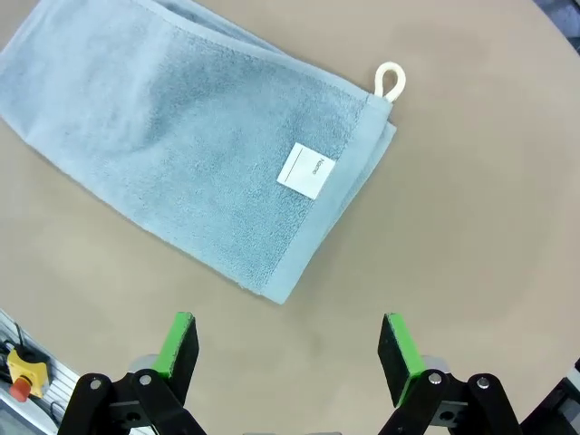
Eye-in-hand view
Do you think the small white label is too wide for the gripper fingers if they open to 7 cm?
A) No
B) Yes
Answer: A) No
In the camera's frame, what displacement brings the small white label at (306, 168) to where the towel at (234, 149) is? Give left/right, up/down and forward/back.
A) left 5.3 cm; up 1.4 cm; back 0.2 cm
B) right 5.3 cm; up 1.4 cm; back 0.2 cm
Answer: A) left 5.3 cm; up 1.4 cm; back 0.2 cm
